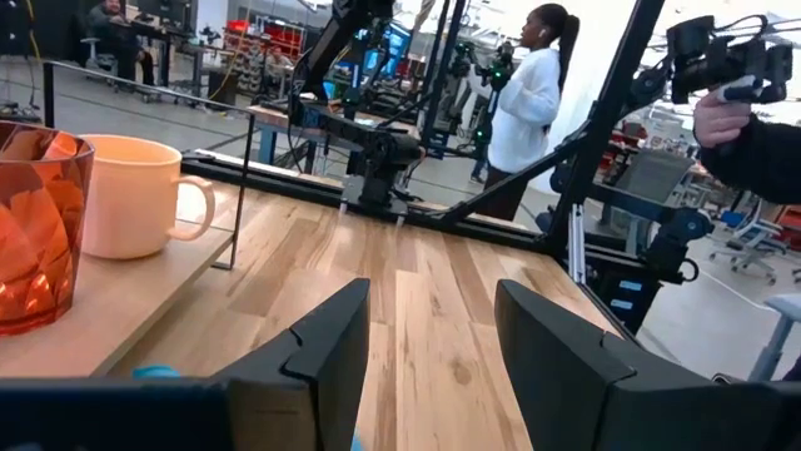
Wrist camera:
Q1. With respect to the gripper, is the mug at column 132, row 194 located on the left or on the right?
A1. left

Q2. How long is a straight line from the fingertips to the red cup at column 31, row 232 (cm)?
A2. around 25.2 centimetres

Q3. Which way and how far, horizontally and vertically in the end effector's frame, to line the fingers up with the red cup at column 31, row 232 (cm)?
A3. left 22.2 centimetres, down 2.4 centimetres

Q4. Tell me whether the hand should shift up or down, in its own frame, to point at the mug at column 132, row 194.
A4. down

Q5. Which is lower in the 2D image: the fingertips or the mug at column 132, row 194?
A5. the fingertips

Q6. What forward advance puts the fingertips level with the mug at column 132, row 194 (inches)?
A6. around 8.3 inches

